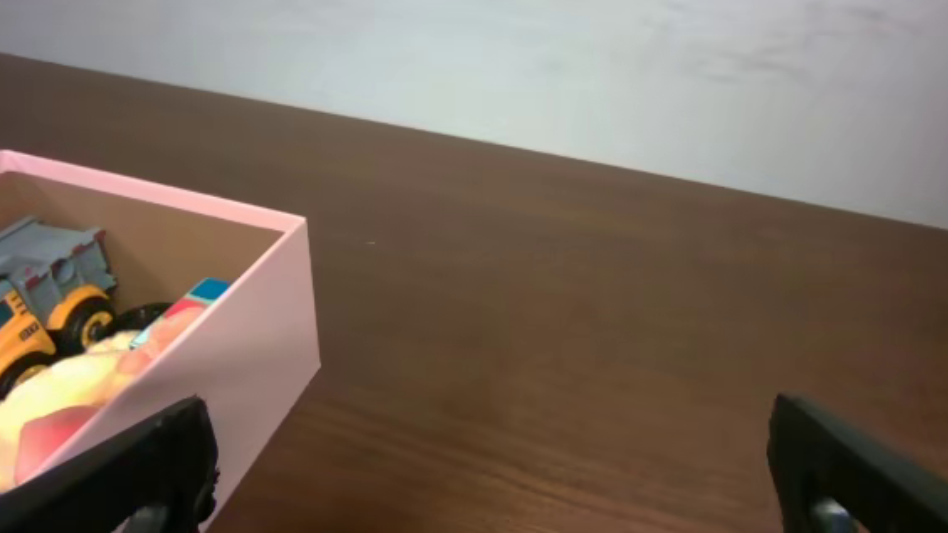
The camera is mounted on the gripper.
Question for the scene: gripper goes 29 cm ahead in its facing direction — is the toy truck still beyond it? no
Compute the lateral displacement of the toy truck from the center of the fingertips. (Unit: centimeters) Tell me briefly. Estimate: 22.5 cm to the left.
